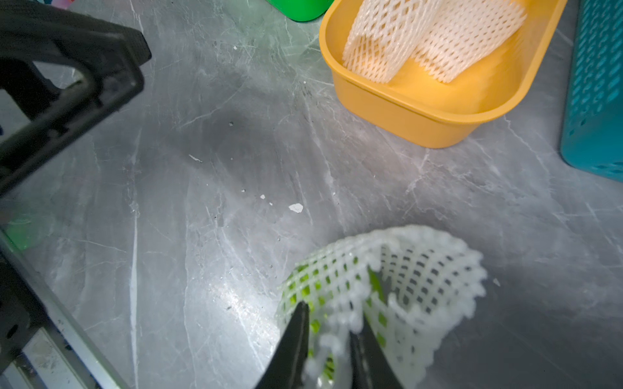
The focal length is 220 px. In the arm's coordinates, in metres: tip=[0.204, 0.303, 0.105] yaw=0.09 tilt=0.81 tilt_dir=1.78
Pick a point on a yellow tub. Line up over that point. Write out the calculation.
Yellow tub: at (431, 112)
Spot straight below the gripper: (335, 294)
Gap right in the picture ≈ 0.072 m
Gap up in the picture ≈ 0.114 m
Picture right, in the arm's axes = (cos(yaw), sin(yaw)) = (cos(0.09), sin(0.09)) = (0.996, 0.090)
Picture up, in the arm's axes = (-sin(yaw), cos(yaw)) = (-0.090, 0.996)
Move = gap right · picture right + gap up · picture up = 0.072 · (0.996, 0.090) + 0.114 · (-0.090, 0.996) = (0.061, 0.120) m
Goal = tip + move = (0.204, 0.303) + (0.061, 0.120) = (0.265, 0.423) m
Distance to move = √(0.061² + 0.120²) = 0.135 m
Lined up before moving (within 0.02 m)? 0.135 ≥ 0.02, so no
